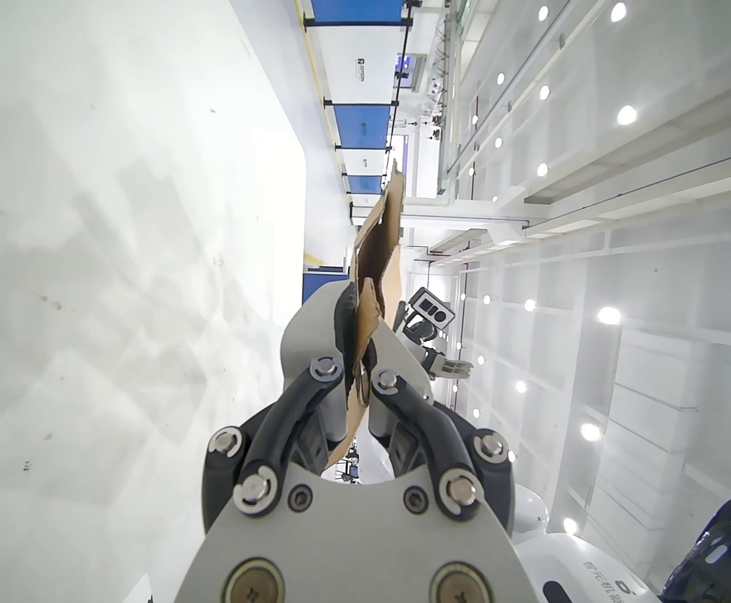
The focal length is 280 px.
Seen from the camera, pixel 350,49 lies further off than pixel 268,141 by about 2541 millimetres.
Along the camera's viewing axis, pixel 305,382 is 88 millimetres out.
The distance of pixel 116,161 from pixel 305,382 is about 222 millimetres.
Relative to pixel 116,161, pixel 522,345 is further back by 5719 millimetres.
